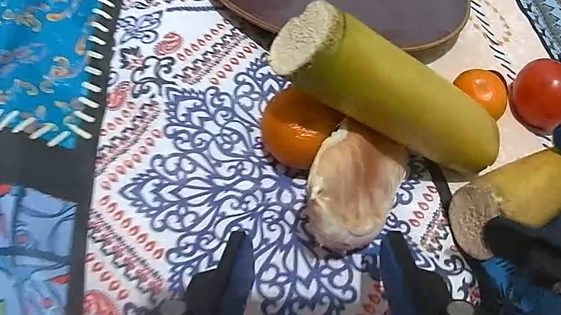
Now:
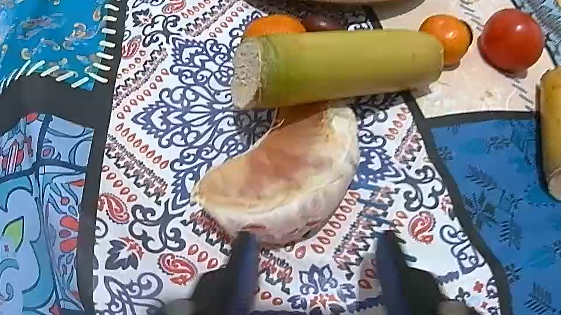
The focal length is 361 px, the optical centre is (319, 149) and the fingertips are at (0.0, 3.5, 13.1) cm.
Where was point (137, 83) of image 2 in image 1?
[124, 145]
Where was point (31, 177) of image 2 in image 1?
[9, 259]
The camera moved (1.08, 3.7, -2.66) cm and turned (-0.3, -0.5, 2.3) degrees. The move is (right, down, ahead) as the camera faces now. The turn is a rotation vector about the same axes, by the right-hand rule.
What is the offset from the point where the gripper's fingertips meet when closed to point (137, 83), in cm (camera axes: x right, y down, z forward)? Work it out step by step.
Same point in image 1: (124, 145)
Lens distortion: too large to triangulate
Depth by eye: about 17.9 cm
Right of the camera: about -10.1 cm
Down from the camera: about -3.6 cm
Offset = (right, down, depth) - fingertips = (-10.1, -3.6, 17.9) - (0.0, 3.5, 13.1) = (-10.1, -7.1, 4.8) cm
Between the fingers? no
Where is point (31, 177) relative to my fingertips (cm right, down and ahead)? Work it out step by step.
Same point in image 1: (9, 259)
Lens distortion: too large to triangulate
Depth by eye: about 13.2 cm
Right of the camera: about -13.8 cm
Down from the camera: about 1.3 cm
Offset = (right, down, depth) - fingertips = (-13.8, 1.3, 13.2) - (0.0, 3.5, 13.1) = (-13.8, -2.2, 0.1) cm
Between the fingers? no
